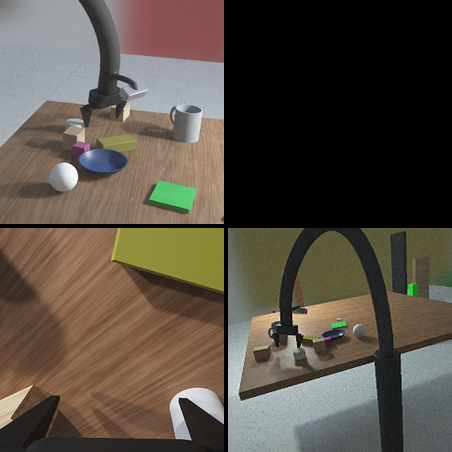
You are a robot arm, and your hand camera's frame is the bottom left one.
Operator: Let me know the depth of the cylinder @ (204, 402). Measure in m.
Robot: 0.152
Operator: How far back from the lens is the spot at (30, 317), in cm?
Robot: 15.1
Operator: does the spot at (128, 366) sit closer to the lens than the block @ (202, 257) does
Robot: no
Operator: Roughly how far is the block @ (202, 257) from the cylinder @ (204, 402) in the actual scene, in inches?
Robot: 4.5
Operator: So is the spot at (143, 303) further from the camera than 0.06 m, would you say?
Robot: yes
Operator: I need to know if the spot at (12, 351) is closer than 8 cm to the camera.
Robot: no
